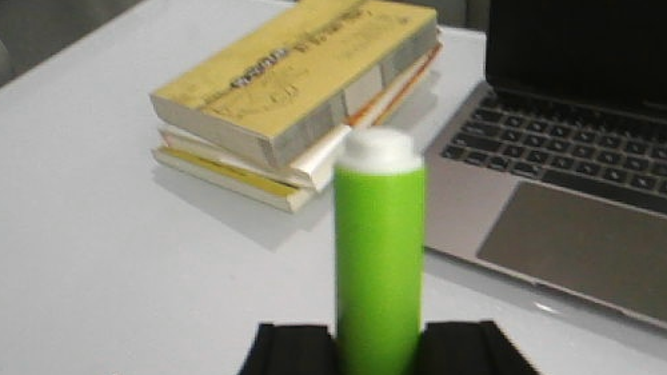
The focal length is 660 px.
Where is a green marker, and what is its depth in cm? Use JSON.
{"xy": [378, 170], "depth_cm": 9.5}
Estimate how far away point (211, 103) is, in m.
0.510
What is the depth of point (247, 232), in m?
0.493
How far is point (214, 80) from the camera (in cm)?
54.0
